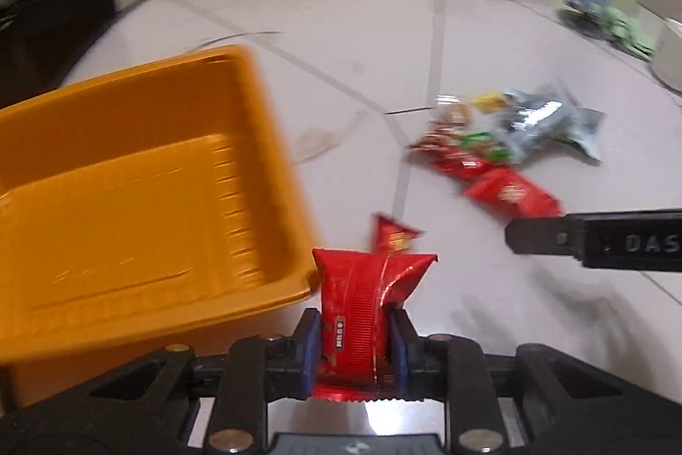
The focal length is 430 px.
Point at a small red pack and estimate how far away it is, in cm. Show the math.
Location: (395, 235)
Opposite edges: (372, 232), (418, 237)
Apparent size = sqrt((418 - 372)**2 + (237 - 232)**2) = 46 px
True size ~ 3.1 cm
Depth = focal length * true size / apparent size = 430 * 3.1 / 46 = 29.0 cm
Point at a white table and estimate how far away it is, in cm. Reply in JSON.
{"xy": [368, 36], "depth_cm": 44.9}
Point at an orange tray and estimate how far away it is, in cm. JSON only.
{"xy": [99, 202], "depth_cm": 28.3}
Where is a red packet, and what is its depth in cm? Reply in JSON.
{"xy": [362, 305], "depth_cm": 14.1}
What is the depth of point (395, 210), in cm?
30.6
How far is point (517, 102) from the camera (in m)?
0.356
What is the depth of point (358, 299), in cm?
14.3
